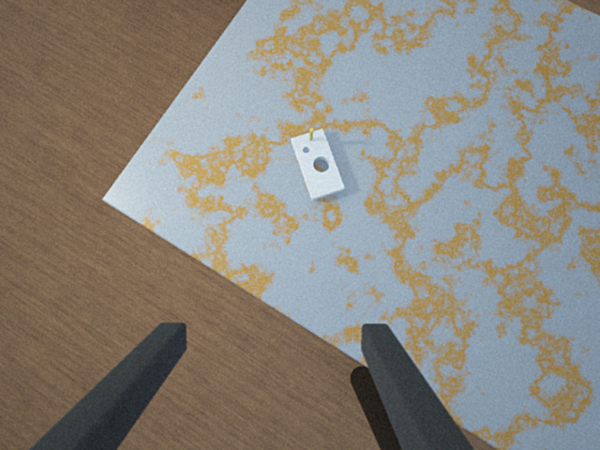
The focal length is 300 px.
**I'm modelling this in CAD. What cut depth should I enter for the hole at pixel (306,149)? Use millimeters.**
About 7 mm

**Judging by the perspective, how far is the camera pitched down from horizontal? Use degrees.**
About 81 degrees

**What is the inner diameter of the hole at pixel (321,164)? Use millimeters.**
About 21 mm

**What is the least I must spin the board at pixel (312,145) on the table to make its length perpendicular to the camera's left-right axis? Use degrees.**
About 18 degrees

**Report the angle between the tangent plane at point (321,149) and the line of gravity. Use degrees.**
About 90 degrees

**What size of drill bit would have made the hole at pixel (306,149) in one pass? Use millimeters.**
About 9 mm

